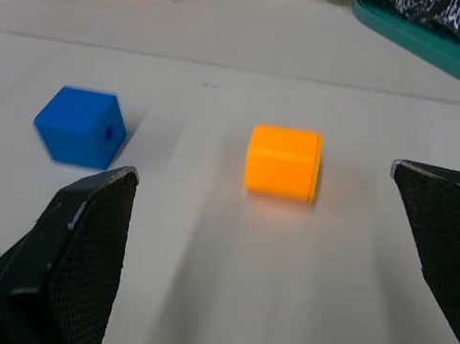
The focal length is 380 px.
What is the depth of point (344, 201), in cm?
17.4
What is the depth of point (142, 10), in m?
0.351
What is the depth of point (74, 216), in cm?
6.7
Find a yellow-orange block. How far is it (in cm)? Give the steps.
Position in the image: (283, 156)
Opposite edges: (246, 156), (318, 168)
Span in pixels = sqrt((318 - 246)^2 + (168 - 156)^2) = 73 px
True span ≈ 3.2 cm
Distance = focal length * true span / span in pixels = 380 * 3.2 / 73 = 16.7 cm
